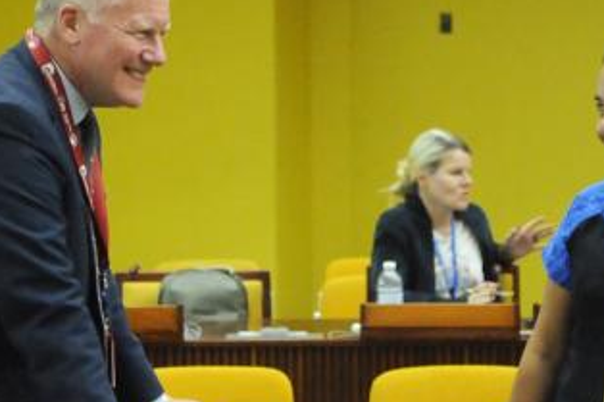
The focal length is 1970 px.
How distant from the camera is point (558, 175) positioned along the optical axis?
12.4m

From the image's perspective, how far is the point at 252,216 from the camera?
1209 centimetres

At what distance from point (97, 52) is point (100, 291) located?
36 centimetres

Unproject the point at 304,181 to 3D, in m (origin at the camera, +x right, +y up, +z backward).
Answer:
(0.02, 0.12, -12.75)

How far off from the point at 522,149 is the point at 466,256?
4815 millimetres

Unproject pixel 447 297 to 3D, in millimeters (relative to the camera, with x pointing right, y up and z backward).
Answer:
(556, -368, -7541)

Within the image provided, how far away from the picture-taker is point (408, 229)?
759 centimetres

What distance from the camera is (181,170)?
40.3 feet

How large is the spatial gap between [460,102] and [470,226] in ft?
15.7

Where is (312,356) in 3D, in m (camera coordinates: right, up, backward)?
(0.04, -0.53, -6.69)

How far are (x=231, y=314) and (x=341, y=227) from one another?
5.58 meters

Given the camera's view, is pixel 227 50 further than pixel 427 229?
Yes

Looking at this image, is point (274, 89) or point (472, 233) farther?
point (274, 89)

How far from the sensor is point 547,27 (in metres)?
12.4

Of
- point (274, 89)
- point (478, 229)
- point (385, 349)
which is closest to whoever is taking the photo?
point (385, 349)

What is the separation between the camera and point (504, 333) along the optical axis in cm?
655

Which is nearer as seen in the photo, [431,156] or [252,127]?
[431,156]

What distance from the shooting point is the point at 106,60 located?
2847 mm

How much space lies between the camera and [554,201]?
1241cm

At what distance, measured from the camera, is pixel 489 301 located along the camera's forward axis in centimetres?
719

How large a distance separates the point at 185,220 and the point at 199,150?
438 millimetres

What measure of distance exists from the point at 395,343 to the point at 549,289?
3.39 meters

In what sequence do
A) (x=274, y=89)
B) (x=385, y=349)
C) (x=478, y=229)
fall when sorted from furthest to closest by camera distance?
1. (x=274, y=89)
2. (x=478, y=229)
3. (x=385, y=349)
